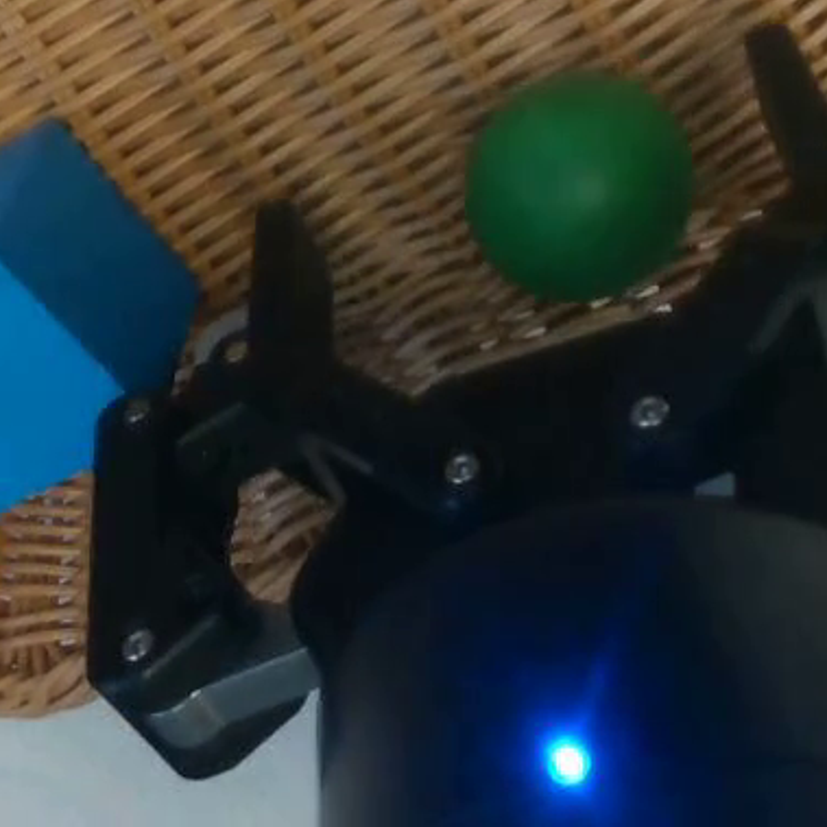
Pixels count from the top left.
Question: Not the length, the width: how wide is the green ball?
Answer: ~0.043 m.

